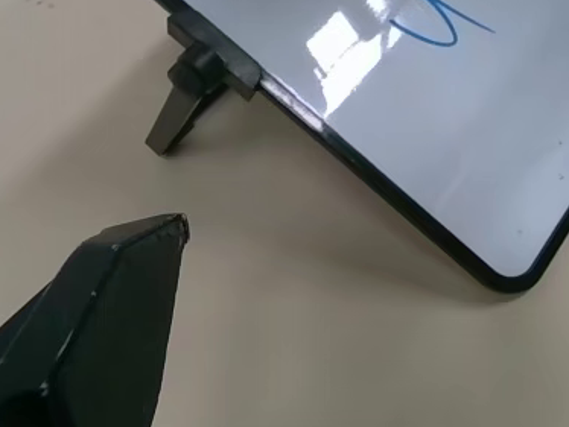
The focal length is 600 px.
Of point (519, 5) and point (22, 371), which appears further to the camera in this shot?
point (519, 5)

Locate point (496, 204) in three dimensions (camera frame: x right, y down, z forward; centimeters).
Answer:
(6.7, -0.3, 18.4)

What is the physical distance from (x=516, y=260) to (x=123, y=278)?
0.457 feet

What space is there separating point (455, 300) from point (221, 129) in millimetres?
129

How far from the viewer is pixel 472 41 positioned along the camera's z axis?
197mm

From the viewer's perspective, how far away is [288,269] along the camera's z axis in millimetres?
217

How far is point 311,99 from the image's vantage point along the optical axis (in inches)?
7.17

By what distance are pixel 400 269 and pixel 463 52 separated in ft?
0.25

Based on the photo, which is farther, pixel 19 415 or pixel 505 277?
pixel 505 277

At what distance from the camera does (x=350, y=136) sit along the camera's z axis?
182 millimetres

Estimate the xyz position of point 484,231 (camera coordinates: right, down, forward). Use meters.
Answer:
(0.062, 0.006, 0.182)

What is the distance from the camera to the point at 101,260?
0.249ft

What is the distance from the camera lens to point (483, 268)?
0.18 m

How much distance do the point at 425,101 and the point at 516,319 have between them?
0.243 feet

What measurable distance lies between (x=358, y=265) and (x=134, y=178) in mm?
114

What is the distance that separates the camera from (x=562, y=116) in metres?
0.20

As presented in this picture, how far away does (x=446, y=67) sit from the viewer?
19.3 centimetres

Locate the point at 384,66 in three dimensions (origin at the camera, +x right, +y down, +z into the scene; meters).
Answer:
(0.032, -0.047, 0.189)

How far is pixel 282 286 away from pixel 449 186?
0.227ft

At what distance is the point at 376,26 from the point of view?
192 millimetres

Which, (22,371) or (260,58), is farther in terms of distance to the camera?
(260,58)
